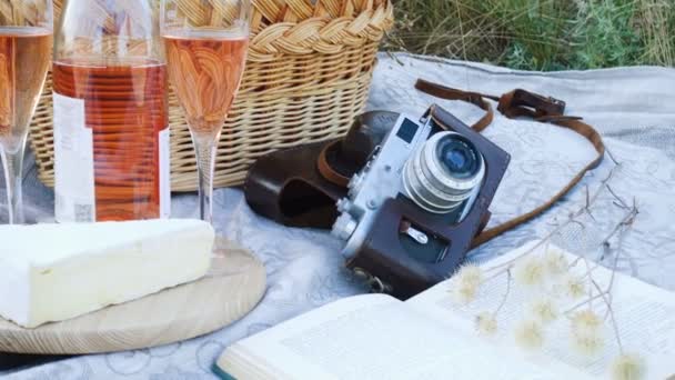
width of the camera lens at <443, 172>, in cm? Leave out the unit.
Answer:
4.5
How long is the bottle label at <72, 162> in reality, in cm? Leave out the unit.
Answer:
8.0
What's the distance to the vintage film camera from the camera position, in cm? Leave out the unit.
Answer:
101.5
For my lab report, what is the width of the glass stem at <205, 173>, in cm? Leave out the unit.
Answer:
1.0
